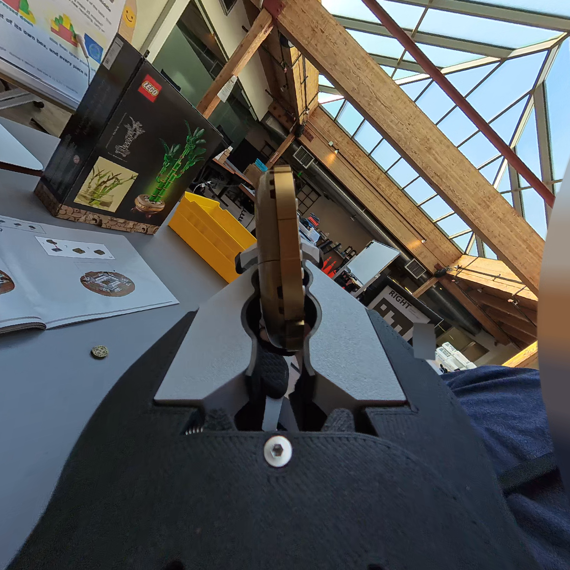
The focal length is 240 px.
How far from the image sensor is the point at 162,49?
4246 millimetres

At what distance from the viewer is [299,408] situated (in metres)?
0.411

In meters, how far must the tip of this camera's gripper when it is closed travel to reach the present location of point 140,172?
0.398

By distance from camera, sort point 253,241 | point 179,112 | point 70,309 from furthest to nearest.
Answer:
point 253,241 → point 179,112 → point 70,309

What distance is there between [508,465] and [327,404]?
0.995 feet

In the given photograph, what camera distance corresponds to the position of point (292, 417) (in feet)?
1.569

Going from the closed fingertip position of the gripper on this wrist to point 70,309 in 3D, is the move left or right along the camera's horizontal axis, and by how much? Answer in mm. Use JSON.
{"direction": "left", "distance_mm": 248}

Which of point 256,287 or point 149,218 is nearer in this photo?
point 256,287

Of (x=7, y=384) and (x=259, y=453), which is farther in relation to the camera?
(x=7, y=384)

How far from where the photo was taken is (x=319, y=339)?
0.082 meters

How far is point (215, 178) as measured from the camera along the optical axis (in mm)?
4008

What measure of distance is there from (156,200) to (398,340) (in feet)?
1.729

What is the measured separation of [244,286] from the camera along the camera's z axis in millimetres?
109

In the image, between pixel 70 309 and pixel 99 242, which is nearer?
pixel 70 309

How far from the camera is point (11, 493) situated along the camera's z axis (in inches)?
6.29

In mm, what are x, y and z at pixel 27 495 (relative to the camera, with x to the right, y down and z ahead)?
(-176, 144, 164)

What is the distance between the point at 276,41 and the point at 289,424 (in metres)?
6.945

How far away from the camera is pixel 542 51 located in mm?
4248

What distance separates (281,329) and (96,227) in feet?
1.542

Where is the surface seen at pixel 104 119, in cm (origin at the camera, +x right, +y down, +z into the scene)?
(-24.4, -22.4, 32.4)

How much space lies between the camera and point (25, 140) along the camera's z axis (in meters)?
0.456

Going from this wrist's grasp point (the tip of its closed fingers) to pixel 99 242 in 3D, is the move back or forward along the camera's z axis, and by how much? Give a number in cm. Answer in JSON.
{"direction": "forward", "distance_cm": 24.3}

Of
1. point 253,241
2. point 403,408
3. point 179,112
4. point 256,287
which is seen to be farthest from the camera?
point 253,241

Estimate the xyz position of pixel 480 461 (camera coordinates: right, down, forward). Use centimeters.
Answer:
(4.2, 3.8, 5.2)

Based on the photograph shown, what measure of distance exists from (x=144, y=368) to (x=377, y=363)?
0.232 ft

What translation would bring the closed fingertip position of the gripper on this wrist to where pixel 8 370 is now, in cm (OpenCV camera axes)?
(-23.3, 8.7, 5.0)
